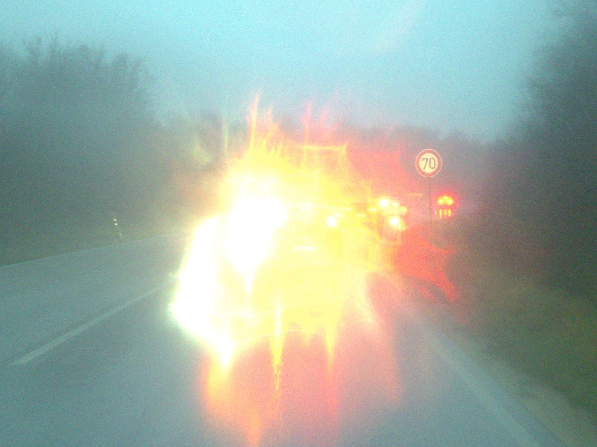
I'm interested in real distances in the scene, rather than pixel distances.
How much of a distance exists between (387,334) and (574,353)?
841 inches

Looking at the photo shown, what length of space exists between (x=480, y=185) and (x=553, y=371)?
73.9 feet

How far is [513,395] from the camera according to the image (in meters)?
10.5

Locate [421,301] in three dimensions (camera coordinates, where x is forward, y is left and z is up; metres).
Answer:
(34.19, -3.28, -2.07)

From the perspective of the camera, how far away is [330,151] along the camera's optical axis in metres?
34.3

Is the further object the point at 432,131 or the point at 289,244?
the point at 432,131

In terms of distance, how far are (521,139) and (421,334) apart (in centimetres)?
583

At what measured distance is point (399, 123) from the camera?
112ft

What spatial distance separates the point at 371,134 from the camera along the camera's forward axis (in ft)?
113

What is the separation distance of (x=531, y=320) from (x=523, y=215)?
25.8m

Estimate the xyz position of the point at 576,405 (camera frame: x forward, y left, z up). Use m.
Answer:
(9.89, -2.15, -1.40)

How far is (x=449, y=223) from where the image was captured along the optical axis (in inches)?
1340

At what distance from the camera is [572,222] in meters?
30.0

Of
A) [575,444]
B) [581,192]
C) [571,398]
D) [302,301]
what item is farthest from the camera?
[581,192]

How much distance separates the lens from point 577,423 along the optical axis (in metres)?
9.22

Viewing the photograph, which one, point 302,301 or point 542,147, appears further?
point 542,147

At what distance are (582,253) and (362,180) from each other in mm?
6621

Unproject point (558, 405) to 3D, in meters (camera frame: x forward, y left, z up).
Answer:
(9.80, -1.99, -1.39)

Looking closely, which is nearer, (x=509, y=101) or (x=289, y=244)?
(x=289, y=244)

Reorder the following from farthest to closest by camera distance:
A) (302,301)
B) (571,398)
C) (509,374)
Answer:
(302,301), (509,374), (571,398)

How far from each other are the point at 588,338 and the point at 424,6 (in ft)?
66.2

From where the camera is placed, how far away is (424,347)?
112 ft

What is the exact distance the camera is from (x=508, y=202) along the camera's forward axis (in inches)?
1332
